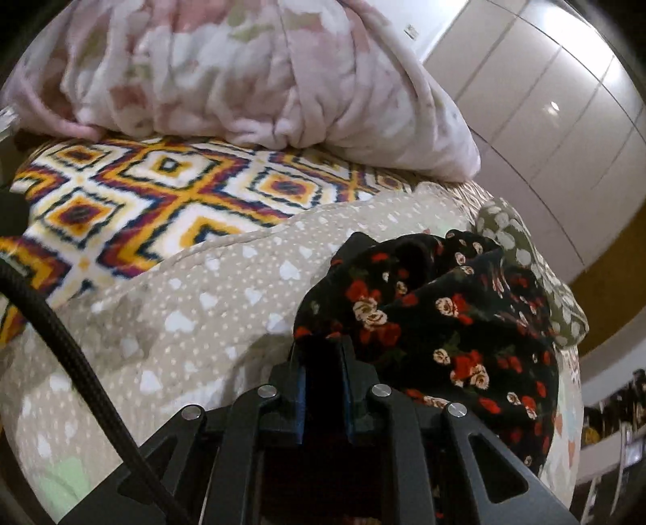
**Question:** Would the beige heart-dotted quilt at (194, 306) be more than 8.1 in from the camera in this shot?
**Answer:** No

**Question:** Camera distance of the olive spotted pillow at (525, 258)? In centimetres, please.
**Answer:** Around 36.9 cm

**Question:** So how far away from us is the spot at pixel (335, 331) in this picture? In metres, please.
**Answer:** Around 0.130 m

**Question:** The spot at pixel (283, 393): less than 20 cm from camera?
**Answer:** Yes

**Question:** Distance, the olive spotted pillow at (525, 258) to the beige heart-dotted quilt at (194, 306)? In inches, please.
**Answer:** Around 21.5 in

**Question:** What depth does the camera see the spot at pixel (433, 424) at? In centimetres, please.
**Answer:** Around 6.2 cm

